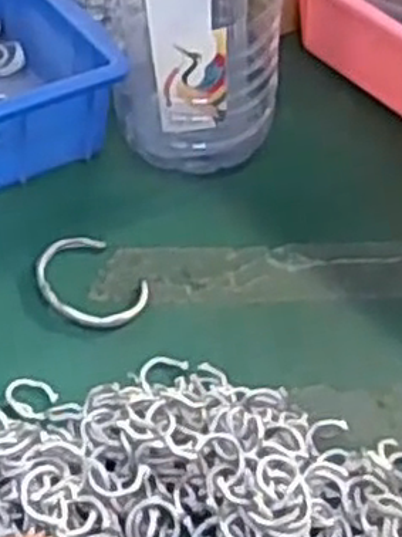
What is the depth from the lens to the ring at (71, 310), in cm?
54.3
